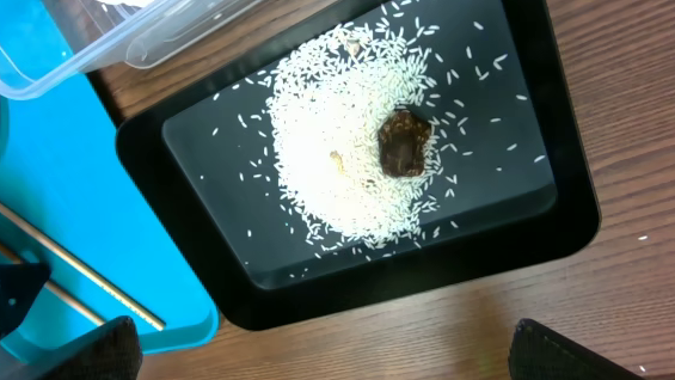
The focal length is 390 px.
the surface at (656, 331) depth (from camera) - 11.5 inches
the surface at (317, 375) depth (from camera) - 14.9 inches
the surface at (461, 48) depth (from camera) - 9.2 inches
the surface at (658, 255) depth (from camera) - 10.5 inches
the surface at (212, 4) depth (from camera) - 9.4 inches
